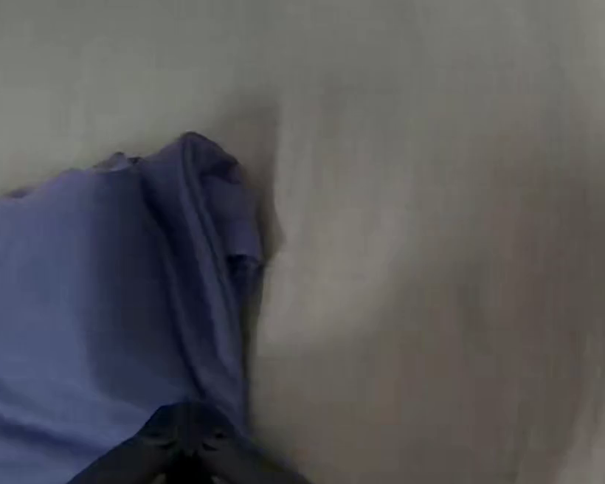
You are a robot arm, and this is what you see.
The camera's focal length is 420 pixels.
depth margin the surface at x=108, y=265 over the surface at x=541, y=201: 0.027 m
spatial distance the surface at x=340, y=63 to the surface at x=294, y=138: 0.024 m
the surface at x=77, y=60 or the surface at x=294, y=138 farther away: the surface at x=77, y=60
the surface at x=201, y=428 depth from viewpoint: 0.090 m
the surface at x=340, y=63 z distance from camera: 0.106 m
